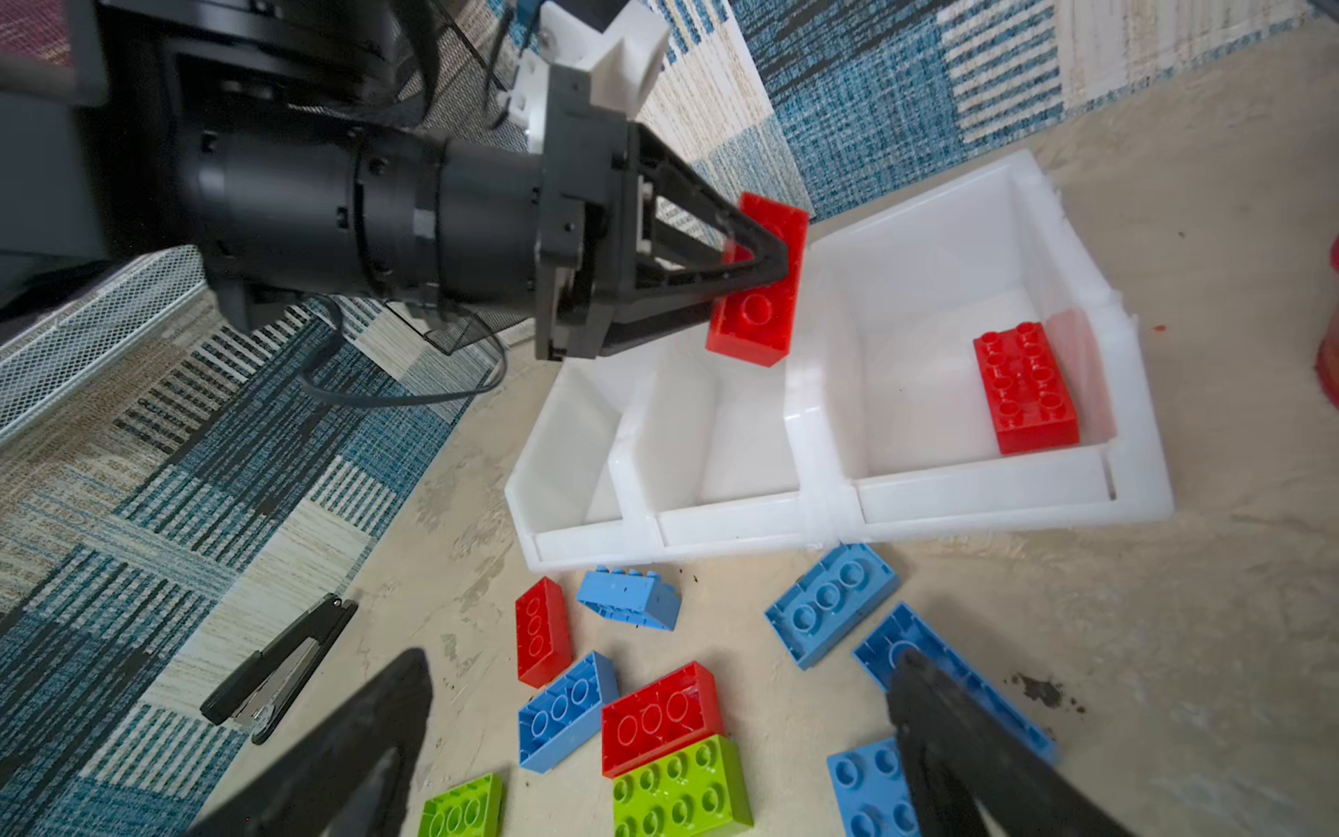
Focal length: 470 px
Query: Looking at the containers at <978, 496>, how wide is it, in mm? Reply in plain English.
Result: To fit around the containers at <978, 496>, the fingers should spread 181 mm.
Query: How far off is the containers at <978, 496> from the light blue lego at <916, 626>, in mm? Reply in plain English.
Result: The straight-line distance between the light blue lego at <916, 626> and the containers at <978, 496> is 59 mm.
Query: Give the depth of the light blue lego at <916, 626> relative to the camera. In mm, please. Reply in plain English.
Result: The light blue lego at <916, 626> is at a depth of 206 mm.
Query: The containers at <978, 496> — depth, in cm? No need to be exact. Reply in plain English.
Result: The z-distance from the camera to the containers at <978, 496> is 20 cm.
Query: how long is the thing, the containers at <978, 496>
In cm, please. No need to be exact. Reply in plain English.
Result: The maximum extent of the containers at <978, 496> is roughly 38 cm.
